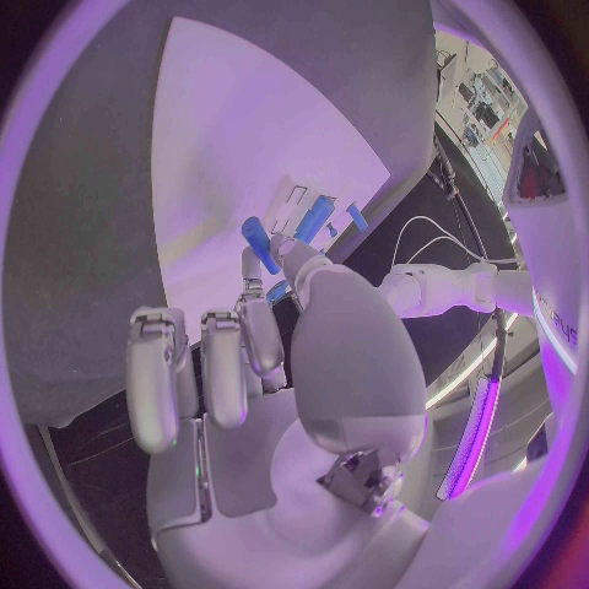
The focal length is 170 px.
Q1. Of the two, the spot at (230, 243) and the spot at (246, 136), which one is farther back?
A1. The spot at (230, 243).

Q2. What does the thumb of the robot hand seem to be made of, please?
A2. It seems to have a smooth plastic outer shell with some metal parts at the joint.

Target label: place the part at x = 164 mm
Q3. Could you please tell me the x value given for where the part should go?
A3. The given x value is 164 mm.

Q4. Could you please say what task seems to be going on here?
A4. The robot hand seems to be picking up or placing small parts on a work surface.

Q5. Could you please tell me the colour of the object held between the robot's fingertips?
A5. Blue

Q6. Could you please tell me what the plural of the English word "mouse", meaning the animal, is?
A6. The plural of "mouse" is "mice".

